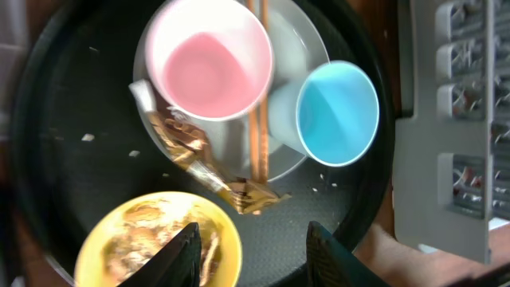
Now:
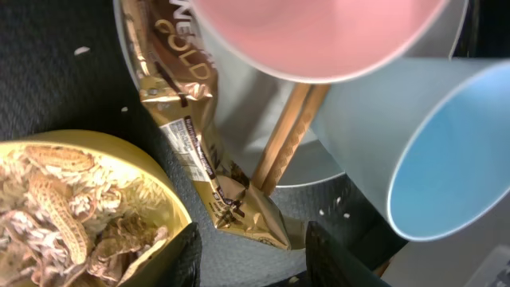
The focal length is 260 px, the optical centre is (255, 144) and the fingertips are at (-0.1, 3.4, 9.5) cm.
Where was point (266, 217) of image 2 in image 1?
[261, 191]
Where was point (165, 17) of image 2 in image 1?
[168, 117]
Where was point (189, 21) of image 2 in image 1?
[179, 114]
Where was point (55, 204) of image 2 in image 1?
[149, 240]
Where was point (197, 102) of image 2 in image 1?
[201, 150]
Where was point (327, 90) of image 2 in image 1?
[266, 110]
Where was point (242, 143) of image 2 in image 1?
[239, 165]
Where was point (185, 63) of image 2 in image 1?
[186, 133]
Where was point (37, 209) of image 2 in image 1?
[140, 249]
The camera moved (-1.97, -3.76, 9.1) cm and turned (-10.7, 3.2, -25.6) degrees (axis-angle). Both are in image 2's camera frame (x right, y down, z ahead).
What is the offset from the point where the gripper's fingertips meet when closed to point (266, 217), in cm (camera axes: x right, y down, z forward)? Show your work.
Same point in image 1: (261, 191)
Lens distortion: small
Without the rotation = (261, 191) rotated by (10.7, -3.2, 25.6) degrees = (237, 138)
Shift in y = 138 - 217 = -79 px
Pixels from centre = 138 - 144 = -6 px
Depth = (focal length · move down - pixels from centre · move ahead) / shift = (260 · (-3.76) - (-6) · 9.1) / (-79) = (-977.6 - (-54.6)) / (-79) = -923 / (-79) = 11.7 cm
Right of the camera = (x - centre x) · depth / focal length = (266 - 255) · 11.7 / 260 = 0.5 cm
Down from the camera = (y - centre y) · depth / focal length = (217 - 144) · 11.7 / 260 = 3.3 cm
Offset = (right, down, depth) - fingertips = (0.5, 3.3, 11.7) - (-0.1, 3.4, 9.5) = (0.6, -0.1, 2.2) cm
Is that point where the fingertips would close? no
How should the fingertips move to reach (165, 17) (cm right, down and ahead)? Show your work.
Same point in image 1: (168, 117)
Lens distortion: small
Without the rotation = (168, 117) rotated by (10.7, -3.2, 25.6) degrees = (180, 25)
Shift in x = 180 - 165 = 15 px
Pixels from centre = 180 - 255 = -75 px
Depth = (focal length · move right - pixels from centre · move ahead) / shift = (260 · (-1.97) - (-75) · 9.1) / 15 = (-512.2 - (-682.5)) / 15 = 170.3 / 15 = 11.4 cm
Right of the camera = (x - centre x) · depth / focal length = (165 - 255) · 11.4 / 260 = -3.9 cm
Down from the camera = (y - centre y) · depth / focal length = (17 - 144) · 11.4 / 260 = -5.6 cm
Offset = (right, down, depth) - fingertips = (-3.9, -5.6, 11.4) - (-0.1, 3.4, 9.5) = (-3.8, -9.0, 1.9) cm
Is that point where the fingertips would close? no
